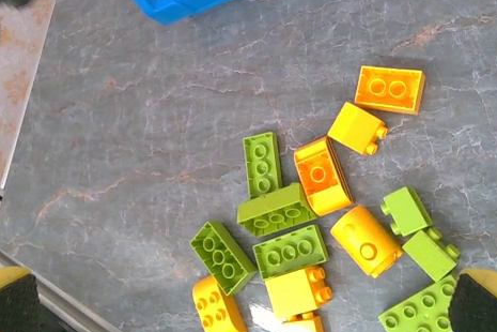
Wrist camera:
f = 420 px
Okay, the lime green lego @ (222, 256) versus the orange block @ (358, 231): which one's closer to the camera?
Closer: the orange block
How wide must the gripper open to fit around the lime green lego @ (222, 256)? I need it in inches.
I'd put it at 1.5 inches.
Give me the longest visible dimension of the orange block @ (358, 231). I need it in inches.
Roughly 1.9 inches at its longest.
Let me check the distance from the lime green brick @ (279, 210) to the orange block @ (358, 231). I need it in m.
Looks like 0.072 metres.
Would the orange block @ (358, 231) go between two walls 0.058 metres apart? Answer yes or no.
yes
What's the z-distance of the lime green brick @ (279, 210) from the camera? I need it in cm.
Estimated at 36.3 centimetres.
